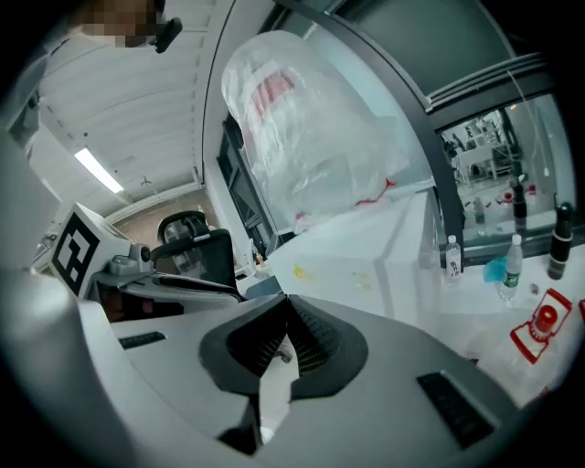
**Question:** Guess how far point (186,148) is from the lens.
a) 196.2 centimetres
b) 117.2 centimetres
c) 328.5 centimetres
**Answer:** a

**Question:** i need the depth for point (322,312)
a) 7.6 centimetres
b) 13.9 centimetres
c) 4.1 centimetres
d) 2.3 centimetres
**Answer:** a

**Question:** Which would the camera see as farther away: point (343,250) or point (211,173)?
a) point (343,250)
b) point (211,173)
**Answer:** b

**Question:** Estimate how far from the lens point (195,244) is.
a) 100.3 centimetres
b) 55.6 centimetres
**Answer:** b

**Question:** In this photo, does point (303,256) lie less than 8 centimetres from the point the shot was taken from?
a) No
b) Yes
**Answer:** a

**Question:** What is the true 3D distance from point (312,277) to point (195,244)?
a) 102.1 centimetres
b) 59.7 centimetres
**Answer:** b

